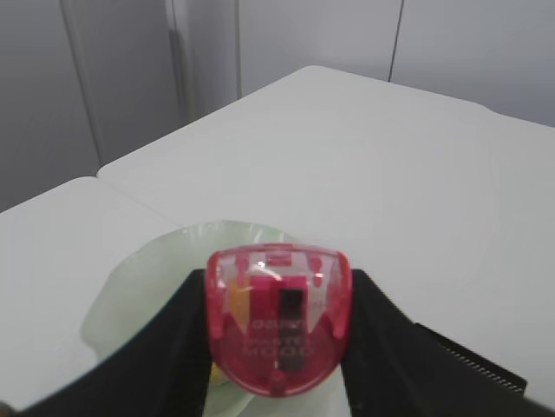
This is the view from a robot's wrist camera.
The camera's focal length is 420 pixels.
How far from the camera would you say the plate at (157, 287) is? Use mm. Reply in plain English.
Measured from the camera, the plate at (157, 287) is 440 mm away.

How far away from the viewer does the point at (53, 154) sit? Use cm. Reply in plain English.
The point at (53, 154) is at a depth of 112 cm.

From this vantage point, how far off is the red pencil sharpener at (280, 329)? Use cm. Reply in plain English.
The distance between the lens and the red pencil sharpener at (280, 329) is 10 cm.

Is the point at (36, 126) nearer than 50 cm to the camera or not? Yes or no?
no

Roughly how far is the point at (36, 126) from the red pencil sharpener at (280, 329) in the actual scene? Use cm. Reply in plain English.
Between the point at (36, 126) and the red pencil sharpener at (280, 329), the distance is 116 cm.

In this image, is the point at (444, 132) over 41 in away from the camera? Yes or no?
no

